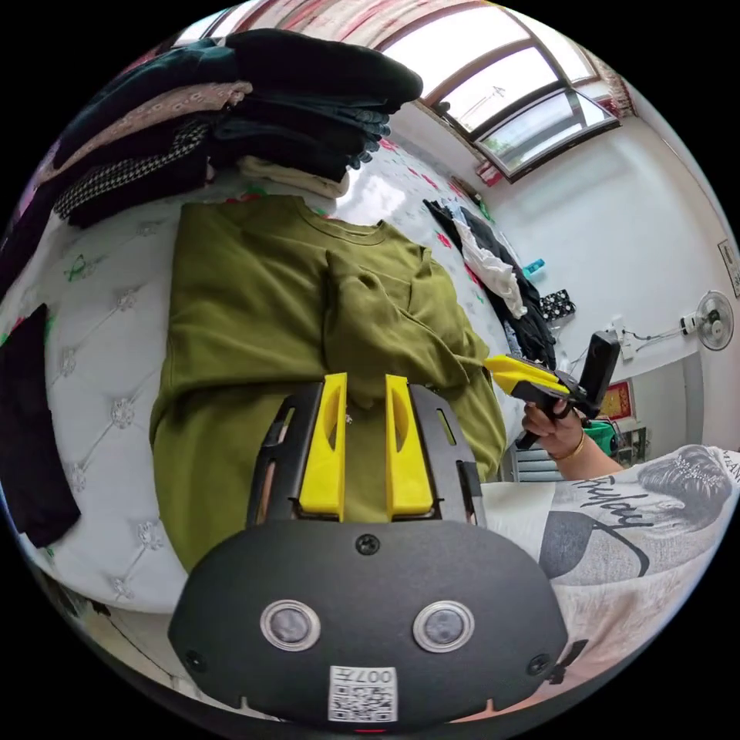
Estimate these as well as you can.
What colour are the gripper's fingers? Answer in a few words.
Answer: Bright yellow.
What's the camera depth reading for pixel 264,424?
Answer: Approximately 266 millimeters
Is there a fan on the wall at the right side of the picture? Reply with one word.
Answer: Yes
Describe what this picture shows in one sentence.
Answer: A fisheye view from a gripper shows a green long-sleeved top spread on a pale bed, with a stack of folded clothes behind it and a person holding a second gripper on the right.
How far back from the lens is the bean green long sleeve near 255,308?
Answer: Approximately 279 millimeters
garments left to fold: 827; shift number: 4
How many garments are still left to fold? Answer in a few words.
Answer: 827 garments
